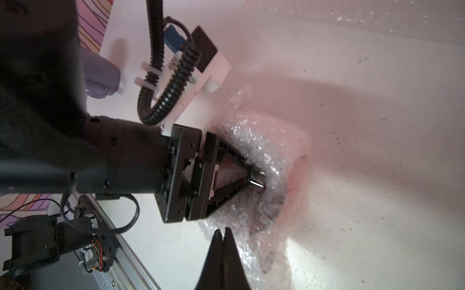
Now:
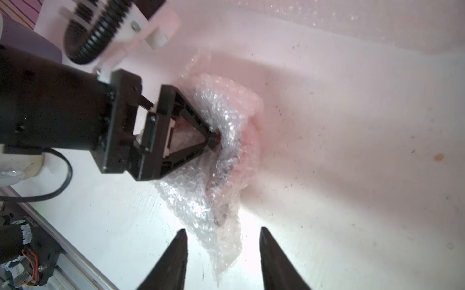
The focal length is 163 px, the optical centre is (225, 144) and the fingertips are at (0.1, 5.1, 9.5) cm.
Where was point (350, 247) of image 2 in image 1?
out of view
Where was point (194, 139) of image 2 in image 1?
[235, 176]
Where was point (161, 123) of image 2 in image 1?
[207, 170]
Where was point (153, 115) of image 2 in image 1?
[200, 162]
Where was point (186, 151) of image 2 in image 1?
[229, 188]
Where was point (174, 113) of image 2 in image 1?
[218, 158]
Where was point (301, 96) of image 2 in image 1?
[368, 122]
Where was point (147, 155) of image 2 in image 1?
[195, 198]
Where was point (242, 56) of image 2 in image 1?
[292, 74]
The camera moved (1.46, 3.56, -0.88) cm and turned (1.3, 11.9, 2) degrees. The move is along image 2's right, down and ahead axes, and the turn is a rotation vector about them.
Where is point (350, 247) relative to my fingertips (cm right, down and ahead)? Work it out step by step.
Match in image 1: out of view, so can't triangulate
Depth by eye ≈ 17.5 cm
Right of the camera ≈ 13.4 cm
Down from the camera ≈ 10.3 cm
Offset = (right, down, depth) - fingertips = (13.4, 10.3, 17.5) - (0.1, 5.1, 9.5) = (13.3, 5.2, 8.0) cm
Would closing now pinch that exact spot? no
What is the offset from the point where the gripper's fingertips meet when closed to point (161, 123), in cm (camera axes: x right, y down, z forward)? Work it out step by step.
Match in image 1: (207, 170)
Lens distortion: small
Without the rotation = (207, 170) rotated by (-1.3, -11.9, -2) degrees = (172, 176)
Parallax in y = 176 - 123 = 53 px
Pixels from centre = 176 - 144 = 32 px
Depth = (focal length · move down - pixels from centre · move ahead) / parallax = (163 · 3.56 - 32 · (-0.88)) / 53 = (580.28 - (-28.16)) / 53 = 608.44 / 53 = 11.5 cm
Right of the camera = (x - centre x) · depth / focal length = (161 - 225) · 11.5 / 163 = -4.5 cm
Down from the camera = (y - centre y) · depth / focal length = (123 - 144) · 11.5 / 163 = -1.5 cm
Offset = (right, down, depth) - fingertips = (-4.5, -1.5, 11.5) - (0.1, 5.1, 9.5) = (-4.6, -6.6, 2.0) cm
Would closing now pinch that exact spot? no
